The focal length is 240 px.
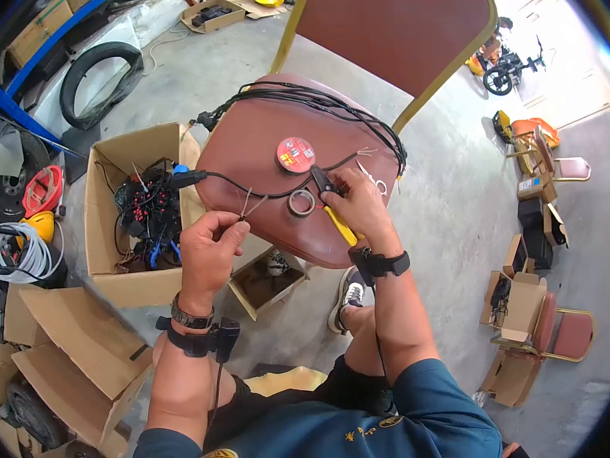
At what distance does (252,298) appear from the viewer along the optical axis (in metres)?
0.84

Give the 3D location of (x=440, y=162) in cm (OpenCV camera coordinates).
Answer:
(78.6, -38.3, 114.6)

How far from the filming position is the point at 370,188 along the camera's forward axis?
0.36m

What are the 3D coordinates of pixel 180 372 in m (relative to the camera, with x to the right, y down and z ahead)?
(-0.166, 0.195, 0.241)

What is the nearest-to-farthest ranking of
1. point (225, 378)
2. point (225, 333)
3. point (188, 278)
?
point (188, 278) → point (225, 333) → point (225, 378)

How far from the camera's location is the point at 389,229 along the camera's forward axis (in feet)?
1.16

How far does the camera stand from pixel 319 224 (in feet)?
1.40

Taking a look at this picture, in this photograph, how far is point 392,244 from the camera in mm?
345

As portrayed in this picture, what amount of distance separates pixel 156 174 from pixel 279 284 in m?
0.61

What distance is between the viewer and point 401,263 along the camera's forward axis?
33.9 cm

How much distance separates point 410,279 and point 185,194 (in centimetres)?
54.1

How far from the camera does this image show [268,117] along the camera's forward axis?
1.437ft

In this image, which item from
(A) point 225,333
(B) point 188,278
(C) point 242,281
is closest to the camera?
(B) point 188,278

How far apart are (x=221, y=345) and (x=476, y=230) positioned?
1496 millimetres

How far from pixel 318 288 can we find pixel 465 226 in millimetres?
962

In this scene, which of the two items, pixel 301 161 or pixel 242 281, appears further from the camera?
pixel 242 281

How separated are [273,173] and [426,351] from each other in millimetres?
403

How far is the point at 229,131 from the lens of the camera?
0.42 m

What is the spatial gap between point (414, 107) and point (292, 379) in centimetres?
80.3

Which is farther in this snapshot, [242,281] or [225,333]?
[242,281]

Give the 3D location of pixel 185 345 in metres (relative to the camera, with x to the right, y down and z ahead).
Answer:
(-0.157, 0.155, 0.254)

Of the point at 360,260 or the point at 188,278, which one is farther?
the point at 360,260

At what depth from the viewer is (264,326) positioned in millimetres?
802
